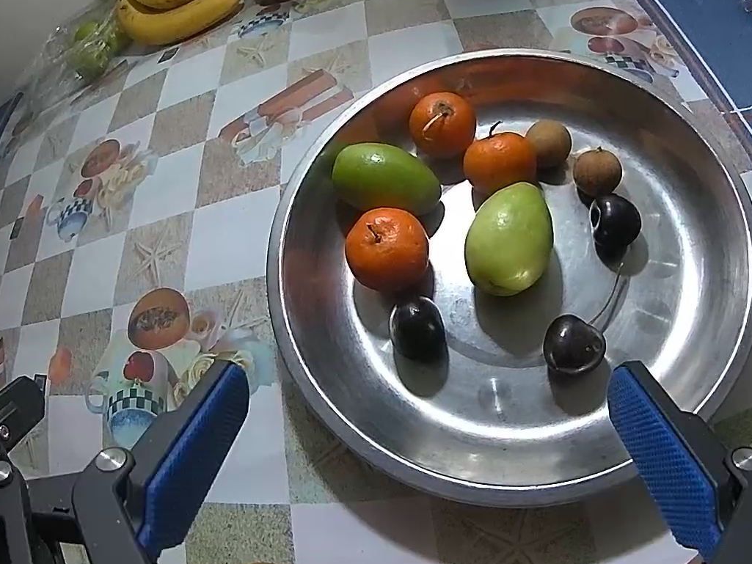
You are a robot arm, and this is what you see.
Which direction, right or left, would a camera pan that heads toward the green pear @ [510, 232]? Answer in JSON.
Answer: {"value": "right"}
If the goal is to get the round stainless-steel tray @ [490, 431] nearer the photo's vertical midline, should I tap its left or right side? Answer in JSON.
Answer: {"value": "right"}
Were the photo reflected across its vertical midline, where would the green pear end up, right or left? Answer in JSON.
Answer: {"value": "left"}
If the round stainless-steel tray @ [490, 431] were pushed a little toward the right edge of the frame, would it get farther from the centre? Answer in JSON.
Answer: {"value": "yes"}
